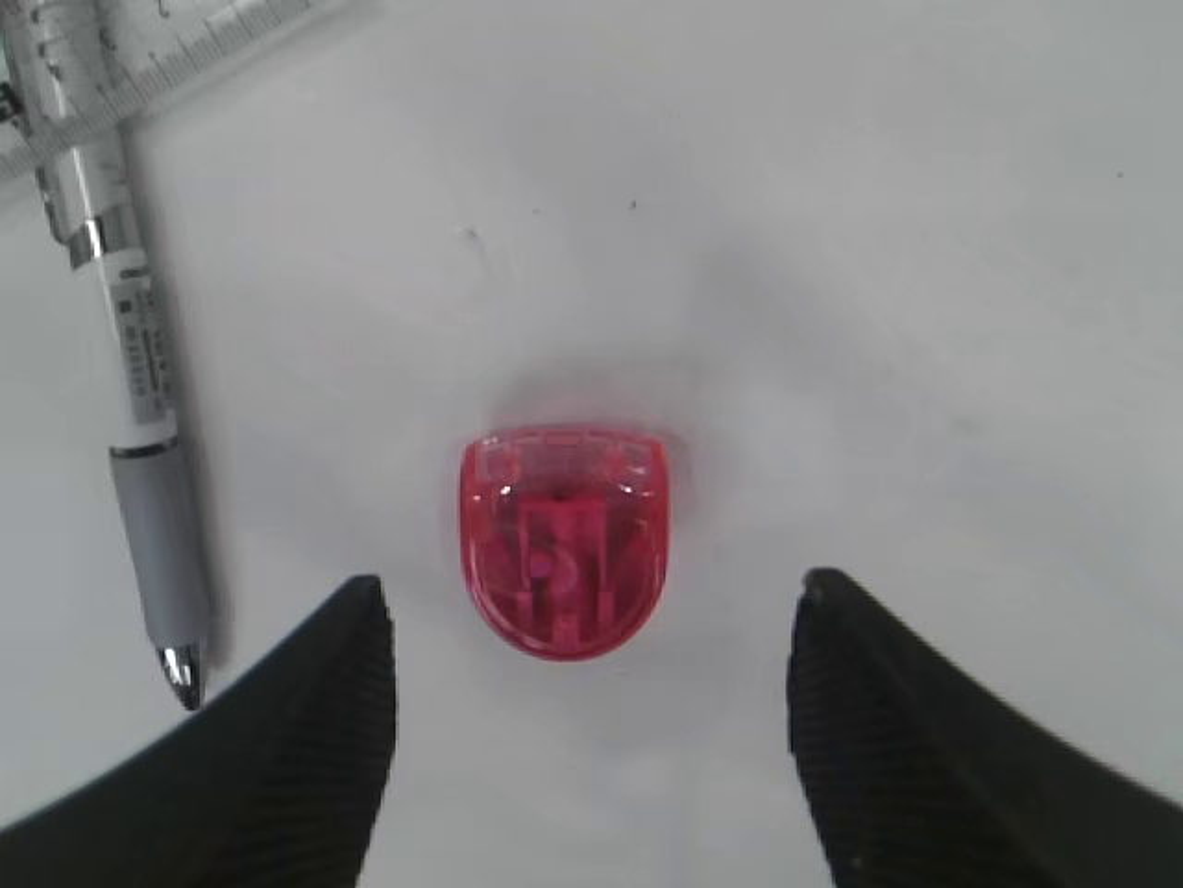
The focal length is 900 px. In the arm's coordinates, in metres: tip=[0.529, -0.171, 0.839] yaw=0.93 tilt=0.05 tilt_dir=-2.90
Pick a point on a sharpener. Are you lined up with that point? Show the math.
Sharpener: at (562, 539)
Going straight down, the gripper lands at: (589, 473)
Gap right in the picture: about -0.005 m
Gap up in the picture: about -0.011 m
Picture right, in the arm's axes = (cos(yaw), sin(yaw)) = (cos(0.93), sin(0.93)) = (0.598, 0.802)
Picture up, in the arm's axes = (-sin(yaw), cos(yaw)) = (-0.802, 0.598)
Move = gap right * picture right + gap up * picture up = -0.005 * (0.598, 0.802) + (-0.011) * (-0.802, 0.598) = (0.006, -0.011) m
Goal = tip + move = (0.529, -0.171) + (0.006, -0.011) = (0.535, -0.182) m
Length of the move = sqrt(0.006^2 + (-0.011)^2) = 0.013 m
Lined up (within 0.02 m)? 0.013 < 0.02, so yes
